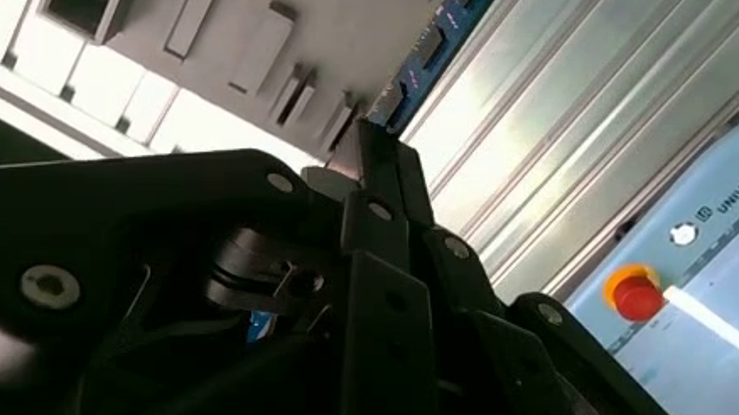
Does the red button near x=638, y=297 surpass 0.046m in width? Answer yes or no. No
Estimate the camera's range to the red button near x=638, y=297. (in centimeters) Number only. 42.9
